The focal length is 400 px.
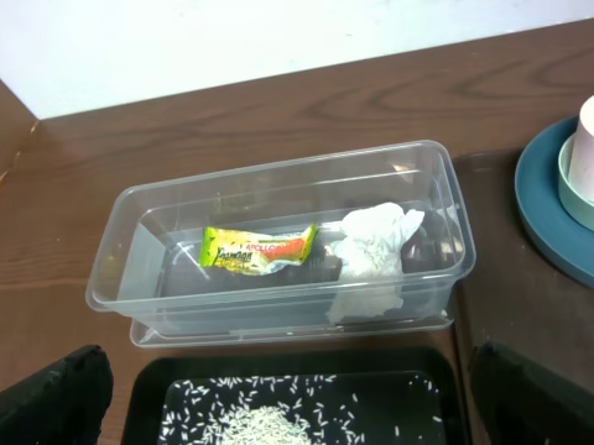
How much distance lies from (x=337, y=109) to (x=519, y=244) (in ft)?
0.954

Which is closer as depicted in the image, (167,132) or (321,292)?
(321,292)

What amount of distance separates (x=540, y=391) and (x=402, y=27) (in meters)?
0.587

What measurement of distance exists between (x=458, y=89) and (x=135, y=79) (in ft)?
1.634

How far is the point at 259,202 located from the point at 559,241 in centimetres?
28.9

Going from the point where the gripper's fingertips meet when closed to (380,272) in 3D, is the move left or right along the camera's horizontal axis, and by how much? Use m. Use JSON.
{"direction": "right", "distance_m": 0.078}

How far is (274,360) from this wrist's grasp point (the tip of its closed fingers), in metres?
0.294

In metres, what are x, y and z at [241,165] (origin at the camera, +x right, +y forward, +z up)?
(-0.074, 0.537, 0.077)

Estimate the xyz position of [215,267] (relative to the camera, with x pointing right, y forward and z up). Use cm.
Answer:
(-8.9, 43.7, -4.9)

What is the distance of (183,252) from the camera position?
457mm

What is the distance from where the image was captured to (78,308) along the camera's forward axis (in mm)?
465

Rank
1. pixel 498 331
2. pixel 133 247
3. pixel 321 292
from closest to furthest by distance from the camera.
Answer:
pixel 321 292
pixel 498 331
pixel 133 247

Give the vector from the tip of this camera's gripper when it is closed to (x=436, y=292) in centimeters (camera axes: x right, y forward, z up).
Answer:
(11.1, 21.7, -2.0)

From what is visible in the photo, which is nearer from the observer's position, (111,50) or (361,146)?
(361,146)

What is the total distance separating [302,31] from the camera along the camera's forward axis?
575mm

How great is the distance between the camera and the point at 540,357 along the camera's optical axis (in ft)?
1.078

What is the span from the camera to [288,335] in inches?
15.07

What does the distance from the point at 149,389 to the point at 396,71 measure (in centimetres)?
50.8

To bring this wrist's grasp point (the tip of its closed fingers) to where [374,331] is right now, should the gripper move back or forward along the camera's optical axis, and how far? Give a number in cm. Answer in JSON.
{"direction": "forward", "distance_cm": 27.0}

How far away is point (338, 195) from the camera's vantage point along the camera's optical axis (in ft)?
1.350

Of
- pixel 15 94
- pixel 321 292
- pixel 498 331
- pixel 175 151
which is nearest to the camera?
pixel 321 292

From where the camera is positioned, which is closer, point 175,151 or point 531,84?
point 531,84

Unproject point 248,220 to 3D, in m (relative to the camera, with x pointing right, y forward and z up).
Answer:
(-0.055, 0.448, 0.002)

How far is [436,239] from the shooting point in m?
0.363

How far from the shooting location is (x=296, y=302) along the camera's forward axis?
0.324 m

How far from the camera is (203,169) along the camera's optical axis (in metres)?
0.550

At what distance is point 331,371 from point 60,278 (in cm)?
36.6
